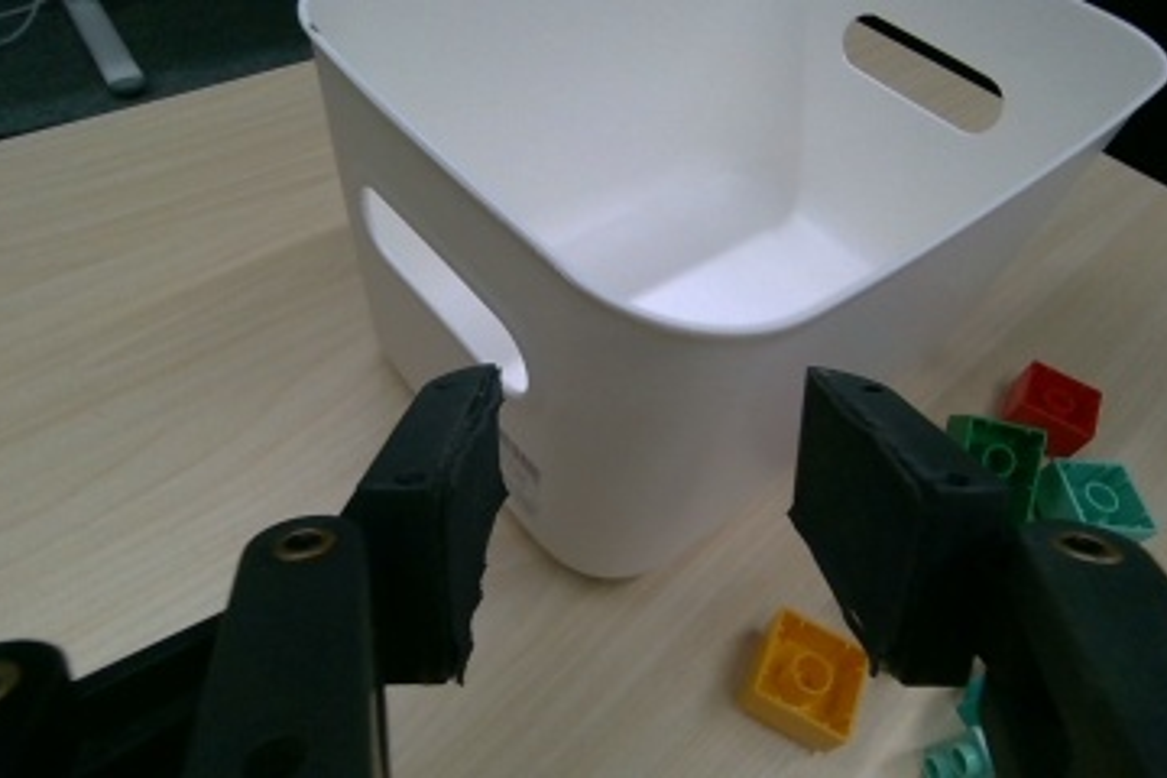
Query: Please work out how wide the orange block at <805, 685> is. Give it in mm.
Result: 35 millimeters.
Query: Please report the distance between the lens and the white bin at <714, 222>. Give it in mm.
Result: 387 millimeters.
